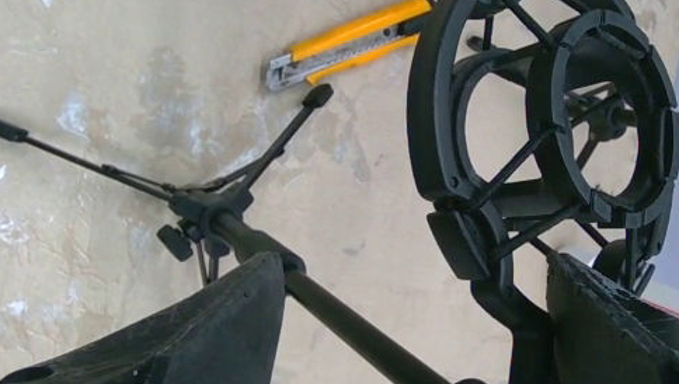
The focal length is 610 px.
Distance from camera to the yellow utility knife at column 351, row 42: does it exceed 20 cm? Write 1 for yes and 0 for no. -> 1
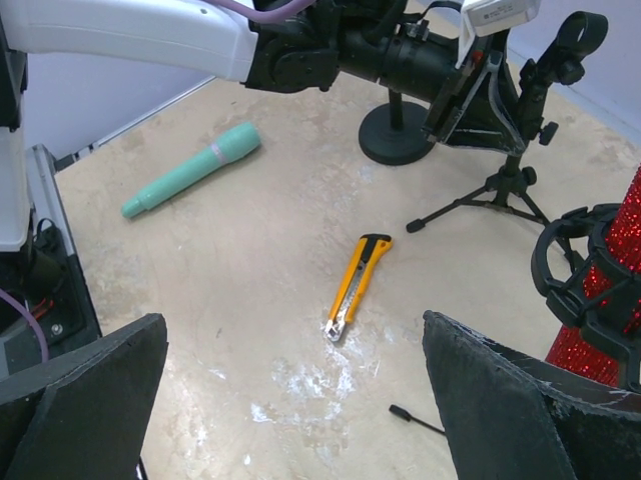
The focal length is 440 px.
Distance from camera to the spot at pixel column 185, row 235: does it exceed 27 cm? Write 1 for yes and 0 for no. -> 1
